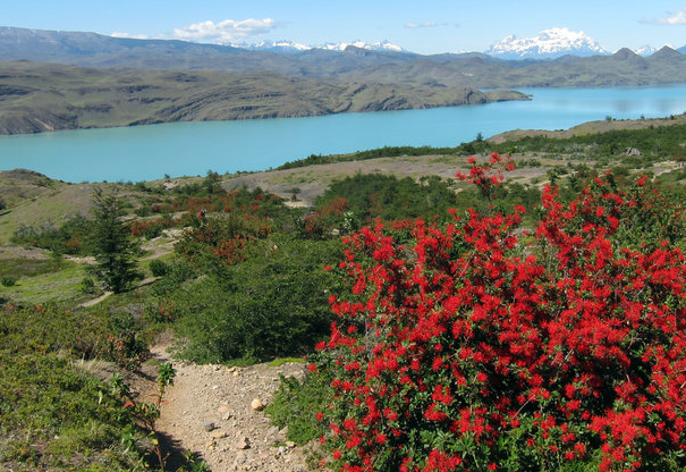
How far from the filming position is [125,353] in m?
11.0

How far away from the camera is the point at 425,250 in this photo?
684 cm

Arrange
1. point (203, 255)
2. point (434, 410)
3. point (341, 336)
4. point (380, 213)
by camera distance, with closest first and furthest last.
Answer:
point (434, 410)
point (341, 336)
point (203, 255)
point (380, 213)

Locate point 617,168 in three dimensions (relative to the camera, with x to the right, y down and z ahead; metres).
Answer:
(18.87, -4.64, 35.67)

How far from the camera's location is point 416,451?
611 cm

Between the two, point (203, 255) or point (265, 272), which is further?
point (203, 255)

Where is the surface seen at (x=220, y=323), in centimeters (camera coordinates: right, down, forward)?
(-251, 181, 1103)

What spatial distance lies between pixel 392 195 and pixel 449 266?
102 ft

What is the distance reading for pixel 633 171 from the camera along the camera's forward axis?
36209 millimetres

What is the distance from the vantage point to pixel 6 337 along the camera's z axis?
9.57 m

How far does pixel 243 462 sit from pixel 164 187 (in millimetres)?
53766

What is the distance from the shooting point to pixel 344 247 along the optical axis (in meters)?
14.0

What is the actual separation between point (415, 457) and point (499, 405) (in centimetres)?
115

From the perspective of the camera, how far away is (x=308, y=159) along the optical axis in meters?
64.8

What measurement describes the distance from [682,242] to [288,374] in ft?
31.8

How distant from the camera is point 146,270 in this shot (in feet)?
78.6

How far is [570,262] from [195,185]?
50.5 metres

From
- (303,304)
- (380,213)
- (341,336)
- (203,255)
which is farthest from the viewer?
(380,213)

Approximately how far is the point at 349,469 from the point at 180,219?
32116 mm

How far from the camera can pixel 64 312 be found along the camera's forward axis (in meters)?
12.5

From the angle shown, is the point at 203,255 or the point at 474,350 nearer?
the point at 474,350

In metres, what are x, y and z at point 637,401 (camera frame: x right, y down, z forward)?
(3.22, 1.80, 5.68)
